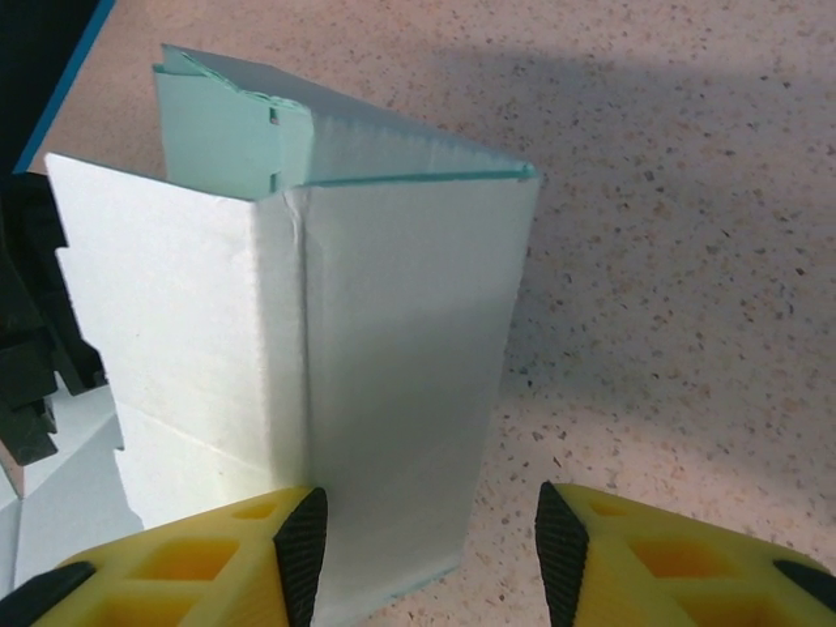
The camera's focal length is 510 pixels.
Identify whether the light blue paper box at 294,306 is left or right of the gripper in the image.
left
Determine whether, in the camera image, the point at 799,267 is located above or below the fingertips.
above
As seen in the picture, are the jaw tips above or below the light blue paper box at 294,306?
below
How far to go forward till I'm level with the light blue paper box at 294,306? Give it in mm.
about 5 mm
